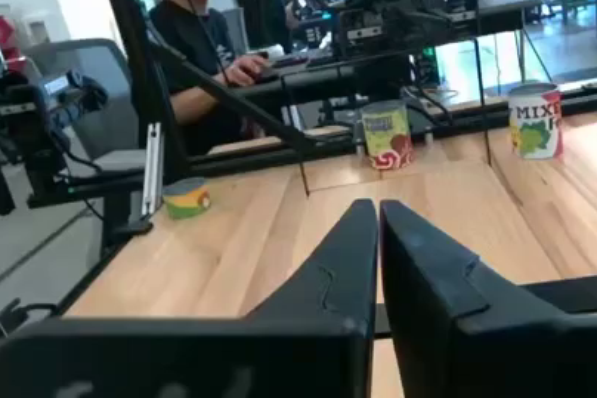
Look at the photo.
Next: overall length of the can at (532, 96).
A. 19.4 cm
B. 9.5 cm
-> B. 9.5 cm
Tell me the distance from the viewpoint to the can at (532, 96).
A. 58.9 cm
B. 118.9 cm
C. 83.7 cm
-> A. 58.9 cm
